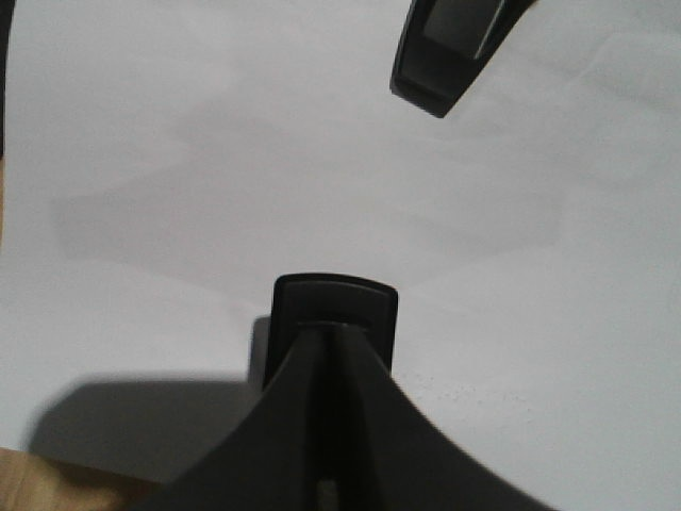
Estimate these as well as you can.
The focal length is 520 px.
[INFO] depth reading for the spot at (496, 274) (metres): 0.23
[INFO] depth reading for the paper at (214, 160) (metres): 0.24
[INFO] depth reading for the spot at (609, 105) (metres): 0.24
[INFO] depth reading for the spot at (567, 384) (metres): 0.21
